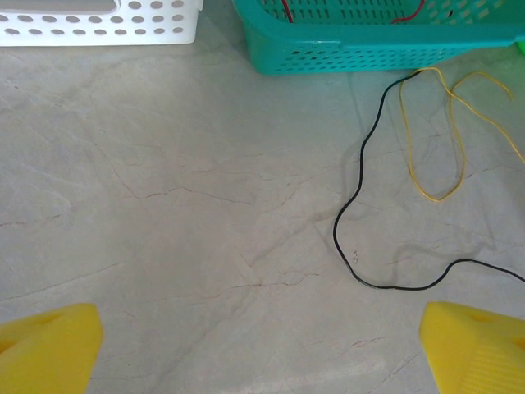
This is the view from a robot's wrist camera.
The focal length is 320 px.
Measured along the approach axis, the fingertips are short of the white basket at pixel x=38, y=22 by 18.7 cm.
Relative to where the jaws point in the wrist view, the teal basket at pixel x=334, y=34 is 7.6 cm up.
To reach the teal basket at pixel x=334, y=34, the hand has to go right.
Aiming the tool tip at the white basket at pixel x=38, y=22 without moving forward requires 15.4 cm to the left and 8.5 cm up.
